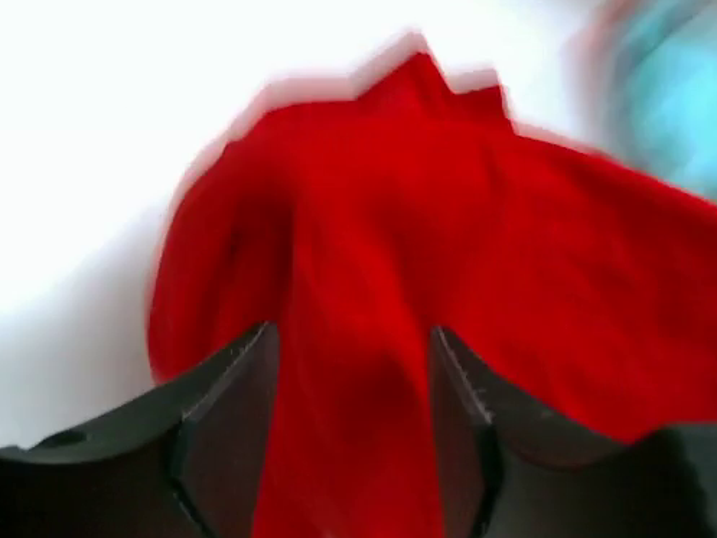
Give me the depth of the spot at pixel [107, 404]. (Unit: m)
0.293 metres
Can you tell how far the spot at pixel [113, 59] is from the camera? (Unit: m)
0.299 metres
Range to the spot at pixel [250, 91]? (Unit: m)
0.342 metres
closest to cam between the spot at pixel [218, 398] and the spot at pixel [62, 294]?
the spot at pixel [218, 398]
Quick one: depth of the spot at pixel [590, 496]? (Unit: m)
0.045 metres
